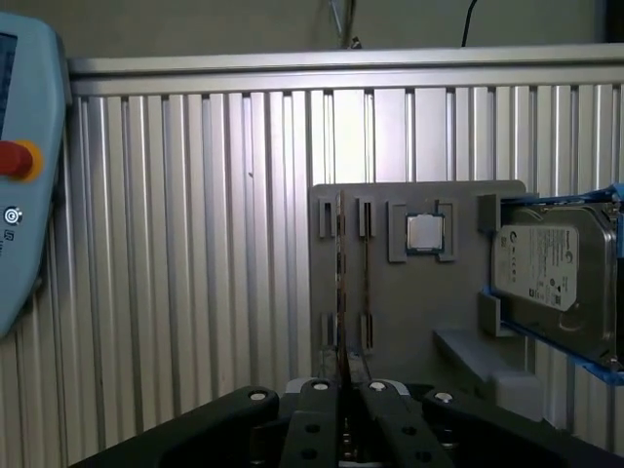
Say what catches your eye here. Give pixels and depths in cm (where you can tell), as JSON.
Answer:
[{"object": "holder", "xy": [430, 301], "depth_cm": 36.8}, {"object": "ram", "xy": [339, 284]}]

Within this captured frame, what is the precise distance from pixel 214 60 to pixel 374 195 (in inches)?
7.80

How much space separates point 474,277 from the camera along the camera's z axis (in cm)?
36.6

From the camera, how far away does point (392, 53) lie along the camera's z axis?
0.36 metres

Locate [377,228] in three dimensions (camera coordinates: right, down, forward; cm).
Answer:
(6.1, -0.9, 36.2)

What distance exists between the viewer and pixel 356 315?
366 mm

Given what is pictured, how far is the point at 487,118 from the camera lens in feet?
1.20

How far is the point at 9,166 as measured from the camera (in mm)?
318

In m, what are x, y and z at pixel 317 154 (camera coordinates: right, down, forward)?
(0.004, -0.081, 0.371)

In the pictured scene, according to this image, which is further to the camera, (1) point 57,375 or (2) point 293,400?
(1) point 57,375

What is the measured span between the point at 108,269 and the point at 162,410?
15.2cm

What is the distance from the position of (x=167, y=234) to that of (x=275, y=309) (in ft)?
0.42

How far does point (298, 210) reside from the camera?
37.3 centimetres

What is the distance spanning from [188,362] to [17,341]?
179mm

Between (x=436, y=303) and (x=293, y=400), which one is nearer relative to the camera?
(x=293, y=400)

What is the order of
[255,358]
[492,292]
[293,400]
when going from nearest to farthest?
[293,400] → [492,292] → [255,358]

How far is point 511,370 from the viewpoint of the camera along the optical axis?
9.91 inches

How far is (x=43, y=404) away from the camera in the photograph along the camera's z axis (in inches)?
15.29
